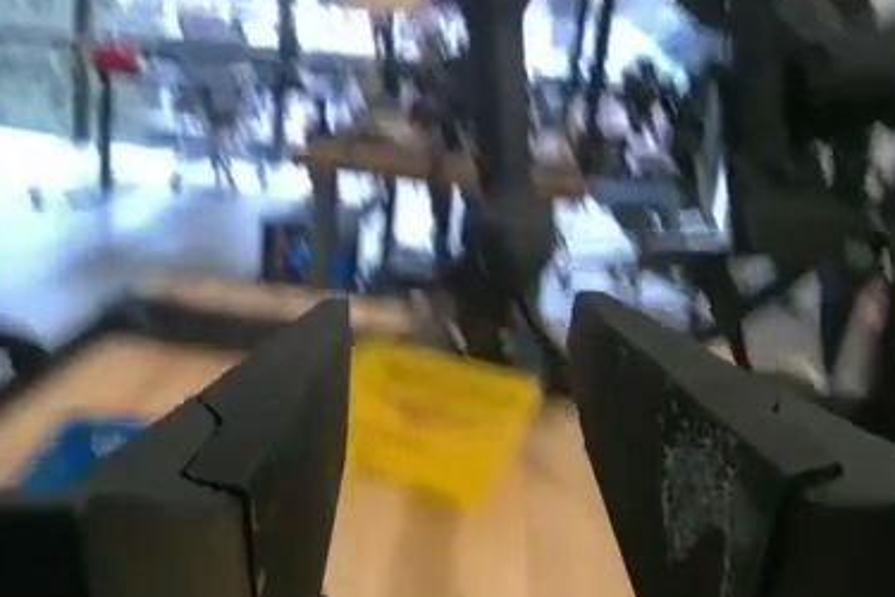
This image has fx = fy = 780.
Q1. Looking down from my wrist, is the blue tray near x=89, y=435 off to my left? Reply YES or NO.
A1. YES

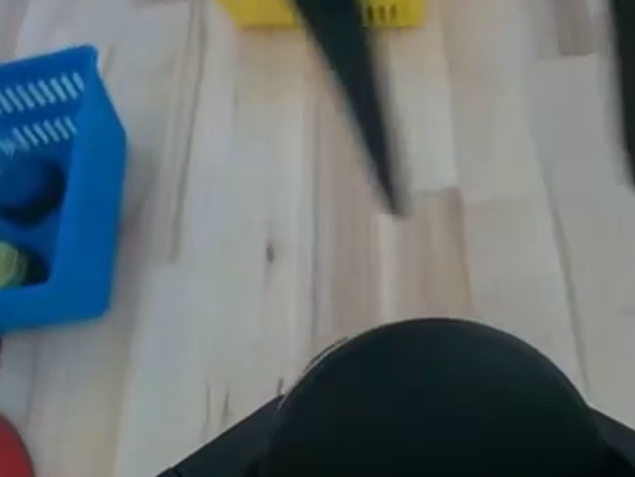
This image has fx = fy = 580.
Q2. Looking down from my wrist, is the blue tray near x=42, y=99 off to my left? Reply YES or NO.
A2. YES

